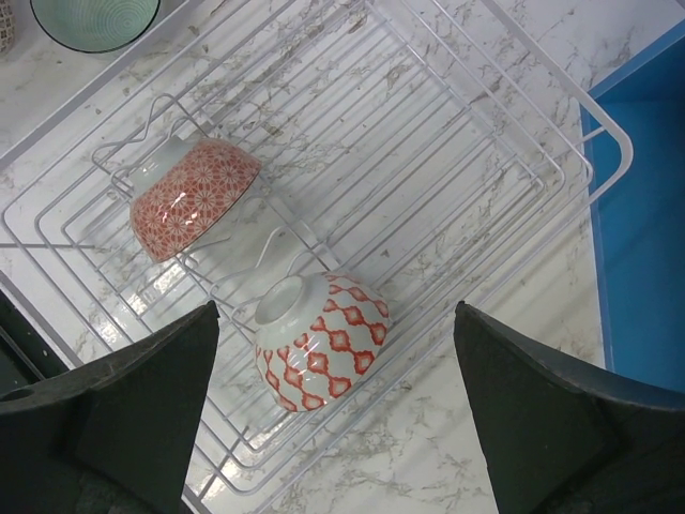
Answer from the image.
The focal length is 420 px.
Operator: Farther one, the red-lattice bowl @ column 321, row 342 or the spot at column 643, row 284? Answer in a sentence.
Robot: The spot at column 643, row 284 is farther.
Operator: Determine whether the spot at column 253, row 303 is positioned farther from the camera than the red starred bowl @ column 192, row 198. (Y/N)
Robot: Y
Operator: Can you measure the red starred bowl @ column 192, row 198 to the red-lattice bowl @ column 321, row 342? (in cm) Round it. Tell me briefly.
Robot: Roughly 13 cm.
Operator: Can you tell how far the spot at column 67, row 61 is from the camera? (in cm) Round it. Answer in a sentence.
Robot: Its depth is about 41 cm.
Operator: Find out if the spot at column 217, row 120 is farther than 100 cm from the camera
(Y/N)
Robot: N
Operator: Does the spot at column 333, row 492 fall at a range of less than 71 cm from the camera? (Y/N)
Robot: Y
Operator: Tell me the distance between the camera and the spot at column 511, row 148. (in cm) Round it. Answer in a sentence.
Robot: The spot at column 511, row 148 sits about 41 cm away.
